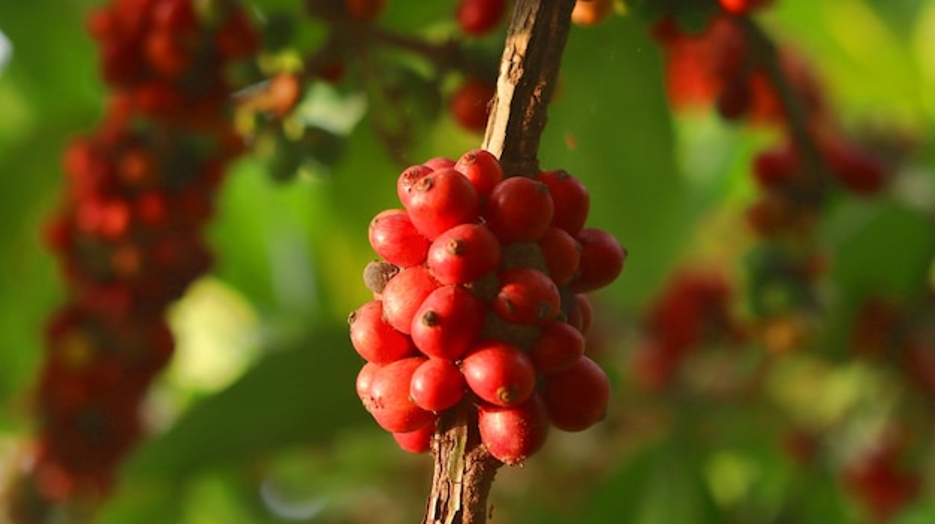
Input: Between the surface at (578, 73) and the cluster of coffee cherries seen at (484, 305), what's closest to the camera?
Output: The cluster of coffee cherries seen at (484, 305).
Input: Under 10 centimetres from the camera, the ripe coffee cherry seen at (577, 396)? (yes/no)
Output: No.
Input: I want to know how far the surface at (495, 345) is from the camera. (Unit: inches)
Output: Approx. 12.9 inches.
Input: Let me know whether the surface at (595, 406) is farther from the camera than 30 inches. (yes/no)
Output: No.
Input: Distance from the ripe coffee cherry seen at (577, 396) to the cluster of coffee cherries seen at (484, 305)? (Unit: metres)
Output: Approx. 0.023 metres.
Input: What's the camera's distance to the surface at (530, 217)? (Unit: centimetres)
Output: Approx. 32.8 centimetres.
